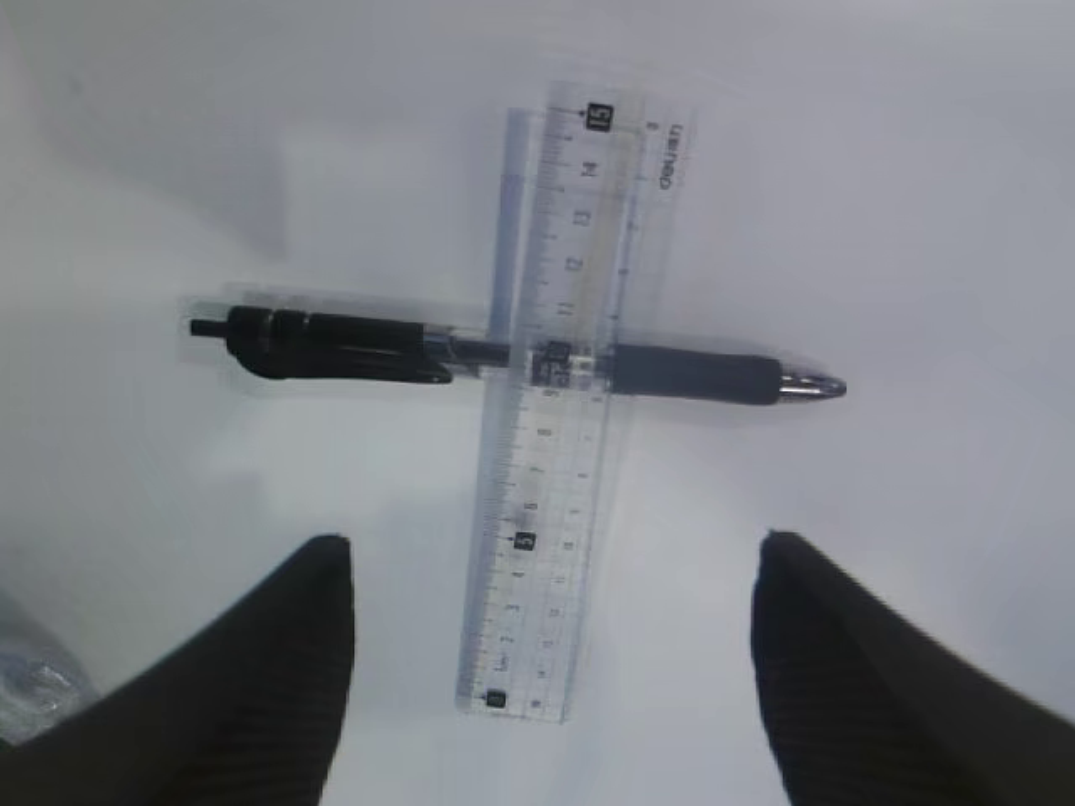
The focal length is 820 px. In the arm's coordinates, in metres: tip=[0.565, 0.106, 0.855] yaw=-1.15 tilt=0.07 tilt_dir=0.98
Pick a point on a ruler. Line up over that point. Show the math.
Ruler: pixel (563, 422)
Where the gripper would land: (562, 415)
Gap right in the image ≈ 0.001 m
Gap up in the image ≈ -0.001 m
Image right, in the arm's axes = (cos(yaw), sin(yaw)) = (cos(-1.15), sin(-1.15)) = (0.408, -0.913)
Image up, in the arm's axes = (-sin(yaw), cos(yaw)) = (0.913, 0.408)
Move = gap right × image right + gap up × image up = 0.001 × (0.408, -0.913) + (-0.001) × (0.913, 0.408) = (-0.001, -0.001) m
New position = tip + move = (0.565, 0.106) + (-0.001, -0.001) = (0.564, 0.105) m
Distance to move = √((-0.001)² + (-0.001)²) = 0.001 m
Lined up before the move (within 0.02 m)? 0.001 < 0.02, so yes
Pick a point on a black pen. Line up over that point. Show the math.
Black pen: pixel (506, 356)
Where the gripper would land: (562, 415)
Gap right in the image ≈ -0.013 m
Gap up in the image ≈ 0.015 m
Image right, in the arm's axes = (cos(yaw), sin(yaw)) = (cos(-1.15), sin(-1.15)) = (0.408, -0.913)
Image up, in the arm's axes = (-sin(yaw), cos(yaw)) = (0.913, 0.408)
Move = gap right × image right + gap up × image up = -0.013 × (0.408, -0.913) + 0.015 × (0.913, 0.408) = (0.008, 0.018) m
New position = tip + move = (0.565, 0.106) + (0.008, 0.018) = (0.573, 0.124) m
Distance to move = √(0.008² + 0.018²) = 0.01970 m
Lined up before the move (within 0.02 m)? 0.01970 < 0.02, so yes
